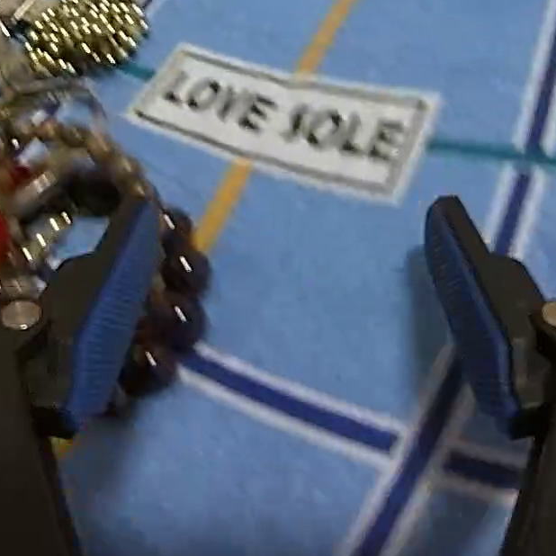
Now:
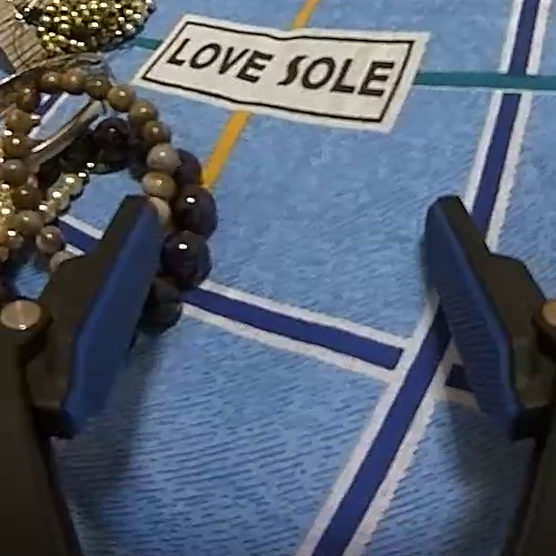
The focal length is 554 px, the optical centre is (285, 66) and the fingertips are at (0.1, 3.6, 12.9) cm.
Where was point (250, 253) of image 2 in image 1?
[250, 322]
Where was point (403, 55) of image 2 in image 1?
[413, 116]
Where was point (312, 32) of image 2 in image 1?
[318, 80]
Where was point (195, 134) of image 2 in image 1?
[192, 184]
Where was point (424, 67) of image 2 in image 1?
[434, 133]
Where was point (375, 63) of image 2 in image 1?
[383, 123]
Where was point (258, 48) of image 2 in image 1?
[260, 91]
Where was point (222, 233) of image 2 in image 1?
[220, 297]
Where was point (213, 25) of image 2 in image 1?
[212, 60]
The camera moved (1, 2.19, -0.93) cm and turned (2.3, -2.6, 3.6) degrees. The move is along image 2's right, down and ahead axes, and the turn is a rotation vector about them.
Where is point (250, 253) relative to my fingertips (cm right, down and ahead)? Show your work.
In image 1: (250, 322)
Lens distortion: too large to triangulate
Estimated depth ≈ 13.6 cm
Right of the camera ≈ -0.9 cm
Down from the camera ≈ 4.8 cm
Offset = (right, down, depth) − fingertips = (-0.9, 4.8, 13.6) − (0.1, 3.6, 12.9) = (-1.0, 1.2, 0.7) cm
Would the fingertips close on that exact spot? maybe
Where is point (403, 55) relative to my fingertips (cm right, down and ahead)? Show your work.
In image 1: (413, 116)
Lens distortion: small
With the camera's turn undone = (413, 116) rotated by (-2.3, 2.6, -3.6) degrees = (444, 130)
Parallax in y = 130 − 55 = 75 px
Pixels from centre = 130 − 66 = 64 px
Depth = (focal length × move down − pixels from centre × move ahead) / parallax = (554 × 2.19 − 64 × (-0.93)) / 75 = (1213.26 − (-59.52)) / 75 = 1272.78 / 75 = 17.0 cm
Right of the camera = (x − centre x) × depth / focal length = (403 − 285) × 17.0 / 554 = 3.6 cm
Down from the camera = (y − centre y) × depth / focal length = (55 − 66) × 17.0 / 554 = -0.3 cm
Offset = (right, down, depth) − fingertips = (3.6, -0.3, 17.0) − (0.1, 3.6, 12.9) = (3.5, -3.9, 4.1) cm
Would the fingertips close on that exact spot? no
